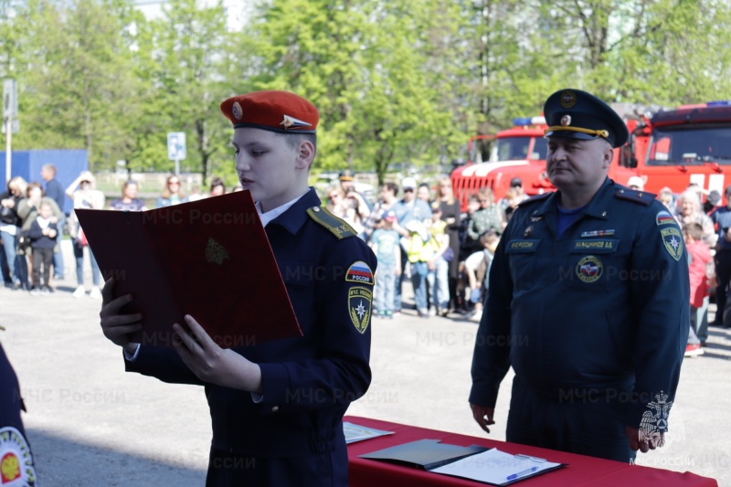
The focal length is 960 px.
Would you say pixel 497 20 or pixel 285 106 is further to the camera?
pixel 497 20

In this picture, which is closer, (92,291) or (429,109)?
(92,291)

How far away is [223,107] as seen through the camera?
2.78m

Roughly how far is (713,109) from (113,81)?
27.0 meters

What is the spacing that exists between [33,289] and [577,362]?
1432 cm

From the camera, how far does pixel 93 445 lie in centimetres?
686

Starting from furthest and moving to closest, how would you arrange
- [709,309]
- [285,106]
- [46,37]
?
[46,37]
[709,309]
[285,106]

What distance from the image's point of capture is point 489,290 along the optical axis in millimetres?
3979

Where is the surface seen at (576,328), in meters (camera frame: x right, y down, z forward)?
(0.77, 0.31, 3.51)

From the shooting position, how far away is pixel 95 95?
37531 millimetres

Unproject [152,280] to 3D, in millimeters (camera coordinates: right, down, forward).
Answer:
(-525, 92, 2361)

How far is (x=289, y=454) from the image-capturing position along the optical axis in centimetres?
256

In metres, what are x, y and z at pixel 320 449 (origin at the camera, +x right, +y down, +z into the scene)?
(-0.12, 0.56, 2.61)

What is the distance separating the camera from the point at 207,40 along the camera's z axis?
3881 cm

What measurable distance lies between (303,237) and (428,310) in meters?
11.5

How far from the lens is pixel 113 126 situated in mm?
37688

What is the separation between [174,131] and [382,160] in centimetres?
1092

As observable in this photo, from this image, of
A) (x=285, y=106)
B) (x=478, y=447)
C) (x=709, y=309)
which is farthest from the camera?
(x=709, y=309)

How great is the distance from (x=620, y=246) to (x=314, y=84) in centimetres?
2818

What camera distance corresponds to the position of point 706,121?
15.5m

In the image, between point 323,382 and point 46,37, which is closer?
point 323,382

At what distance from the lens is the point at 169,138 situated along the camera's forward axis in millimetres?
23375

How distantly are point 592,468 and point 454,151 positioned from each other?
2893cm
